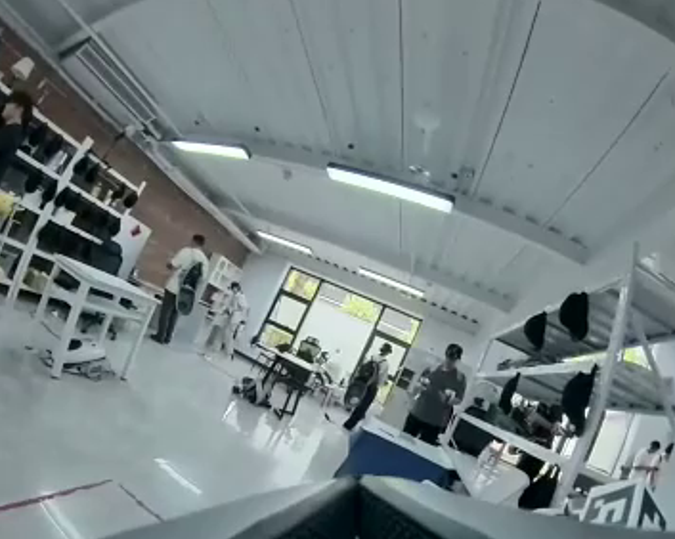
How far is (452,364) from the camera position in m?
2.73

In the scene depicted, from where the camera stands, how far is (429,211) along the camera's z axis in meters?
3.13

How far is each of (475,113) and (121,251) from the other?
13.620 feet

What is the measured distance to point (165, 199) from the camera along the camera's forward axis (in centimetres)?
430.3

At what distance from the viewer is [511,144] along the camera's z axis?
1.87 metres

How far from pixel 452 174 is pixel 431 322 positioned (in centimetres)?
258.6

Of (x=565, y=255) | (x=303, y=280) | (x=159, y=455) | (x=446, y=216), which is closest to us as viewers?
(x=159, y=455)

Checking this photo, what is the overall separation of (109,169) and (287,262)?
10.000ft

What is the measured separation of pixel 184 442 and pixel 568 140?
3.27 metres

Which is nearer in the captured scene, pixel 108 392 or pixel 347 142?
pixel 108 392

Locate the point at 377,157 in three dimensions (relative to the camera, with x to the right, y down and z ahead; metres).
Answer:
(0.376, -1.089, 2.782)

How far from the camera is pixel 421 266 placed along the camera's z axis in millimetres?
4296

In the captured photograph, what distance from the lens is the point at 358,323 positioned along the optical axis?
14.912 ft

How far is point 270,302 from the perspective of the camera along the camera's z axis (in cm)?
489.1

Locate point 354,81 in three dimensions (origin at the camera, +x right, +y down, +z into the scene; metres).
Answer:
(0.116, -1.428, 2.077)

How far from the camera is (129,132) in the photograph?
3269 mm

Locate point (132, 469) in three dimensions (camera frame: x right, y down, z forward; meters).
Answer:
(-1.099, 0.976, 1.091)

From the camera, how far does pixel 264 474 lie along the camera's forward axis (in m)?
1.68

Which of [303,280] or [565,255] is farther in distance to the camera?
[303,280]

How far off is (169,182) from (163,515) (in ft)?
15.22

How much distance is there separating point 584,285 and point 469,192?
1331 mm

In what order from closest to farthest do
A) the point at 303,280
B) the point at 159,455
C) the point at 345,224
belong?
the point at 159,455, the point at 345,224, the point at 303,280

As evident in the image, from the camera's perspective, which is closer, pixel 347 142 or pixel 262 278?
pixel 347 142
